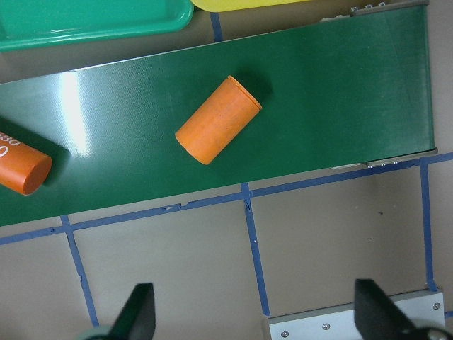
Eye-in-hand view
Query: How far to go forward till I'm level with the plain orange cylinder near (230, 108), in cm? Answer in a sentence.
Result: The plain orange cylinder near (230, 108) lies ahead of the gripper tips, along the gripper axis, by 17.0 cm.
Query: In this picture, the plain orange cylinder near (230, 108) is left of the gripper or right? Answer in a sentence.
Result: Aligning the TCP with the plain orange cylinder near (230, 108) requires a shift to the left.
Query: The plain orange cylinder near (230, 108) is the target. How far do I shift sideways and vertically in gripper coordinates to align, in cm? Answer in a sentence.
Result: To center the plain orange cylinder near (230, 108) on the tool axis, the gripper moves 1.0 cm to the left and 9.9 cm up.
